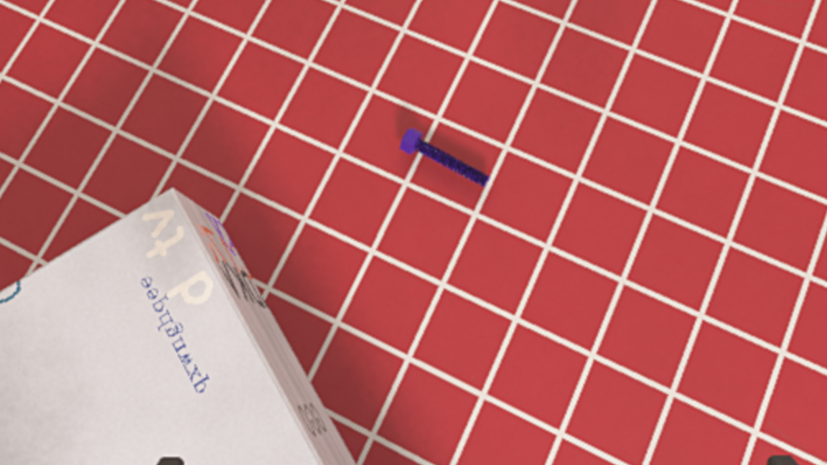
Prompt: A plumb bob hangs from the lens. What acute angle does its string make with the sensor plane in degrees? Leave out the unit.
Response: 78

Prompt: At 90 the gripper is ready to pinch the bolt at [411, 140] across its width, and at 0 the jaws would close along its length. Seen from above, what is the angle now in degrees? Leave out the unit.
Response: 31

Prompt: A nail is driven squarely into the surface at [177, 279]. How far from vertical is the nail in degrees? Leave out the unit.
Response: 0

